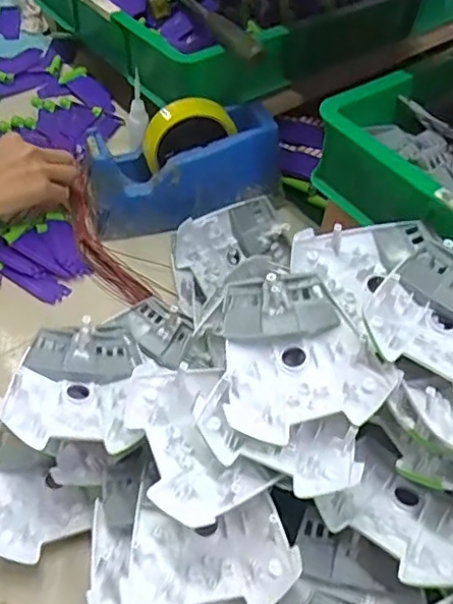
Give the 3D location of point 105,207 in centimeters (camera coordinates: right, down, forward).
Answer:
(-11.8, -9.2, 54.8)

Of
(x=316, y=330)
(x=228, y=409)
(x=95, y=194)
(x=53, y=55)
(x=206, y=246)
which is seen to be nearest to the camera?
(x=228, y=409)

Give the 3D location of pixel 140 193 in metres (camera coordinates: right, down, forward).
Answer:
(-0.083, -0.105, 0.544)

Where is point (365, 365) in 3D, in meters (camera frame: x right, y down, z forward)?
(0.087, 0.039, 0.359)

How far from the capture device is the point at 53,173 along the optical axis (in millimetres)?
547

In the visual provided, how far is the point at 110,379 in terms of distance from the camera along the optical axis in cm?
41.4

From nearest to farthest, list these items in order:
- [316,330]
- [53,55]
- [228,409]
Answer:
[228,409], [316,330], [53,55]

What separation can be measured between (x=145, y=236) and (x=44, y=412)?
25.0cm

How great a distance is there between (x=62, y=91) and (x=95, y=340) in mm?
428

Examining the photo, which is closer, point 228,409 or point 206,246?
point 228,409

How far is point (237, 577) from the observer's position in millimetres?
342

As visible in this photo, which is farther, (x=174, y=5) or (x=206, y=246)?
(x=174, y=5)

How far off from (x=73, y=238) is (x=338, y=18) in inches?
15.83

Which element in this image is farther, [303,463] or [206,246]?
[206,246]

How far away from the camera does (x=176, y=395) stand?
0.37 m

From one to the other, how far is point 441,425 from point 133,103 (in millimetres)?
468

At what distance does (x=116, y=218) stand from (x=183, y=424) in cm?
25.9

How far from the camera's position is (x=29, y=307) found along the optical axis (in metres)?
0.52

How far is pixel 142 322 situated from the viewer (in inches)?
19.65

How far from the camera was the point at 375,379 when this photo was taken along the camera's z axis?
1.150 ft

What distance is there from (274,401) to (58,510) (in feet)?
0.58

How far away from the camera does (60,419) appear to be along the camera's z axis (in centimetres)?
37.6

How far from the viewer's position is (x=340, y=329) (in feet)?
1.24
